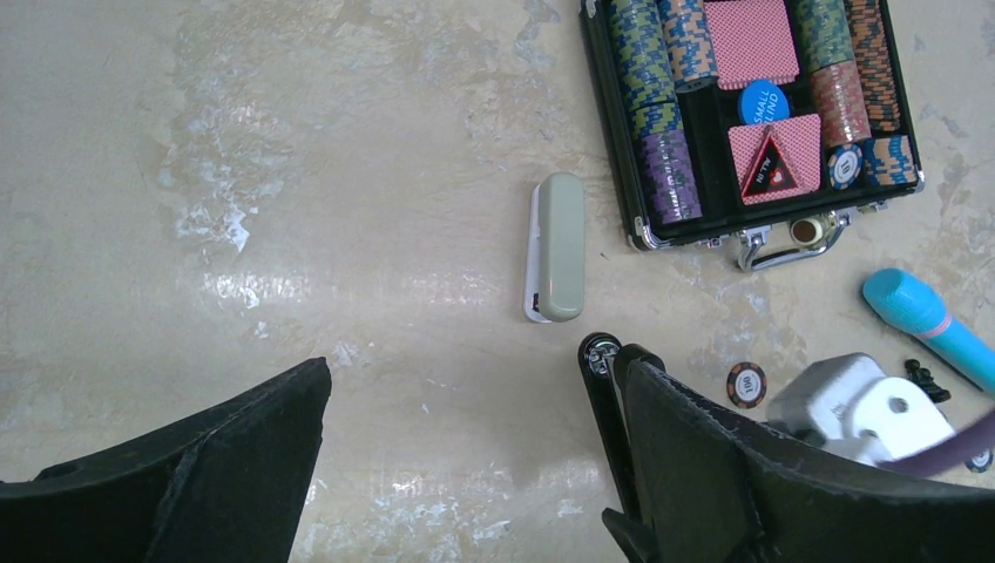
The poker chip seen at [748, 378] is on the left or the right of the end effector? It's right for the poker chip seen at [748, 378].
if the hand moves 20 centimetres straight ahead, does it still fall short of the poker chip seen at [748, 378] No.
